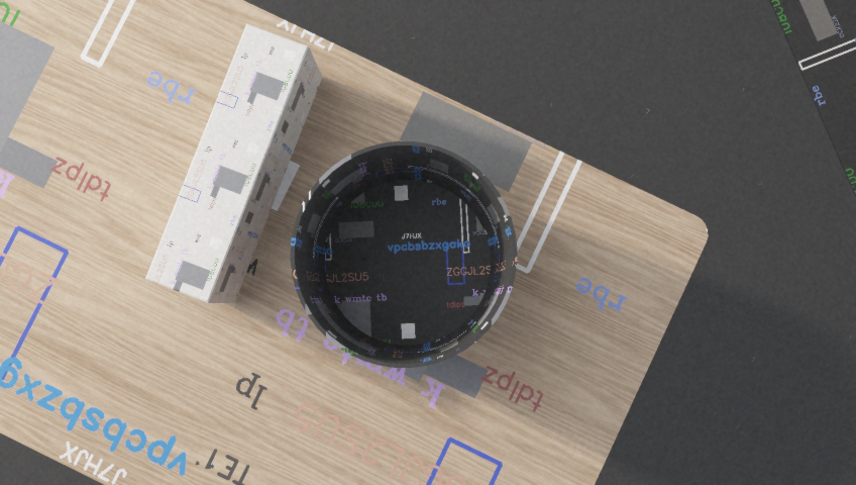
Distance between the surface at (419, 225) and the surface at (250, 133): 4.7 inches
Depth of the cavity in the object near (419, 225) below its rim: 3.5 inches
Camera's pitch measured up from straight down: 4°
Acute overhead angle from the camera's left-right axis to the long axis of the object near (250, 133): 69°
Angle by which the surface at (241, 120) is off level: 0°
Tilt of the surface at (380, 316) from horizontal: 0°
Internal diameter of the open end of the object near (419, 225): 4.4 inches
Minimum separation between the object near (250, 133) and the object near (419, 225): 1.3 inches
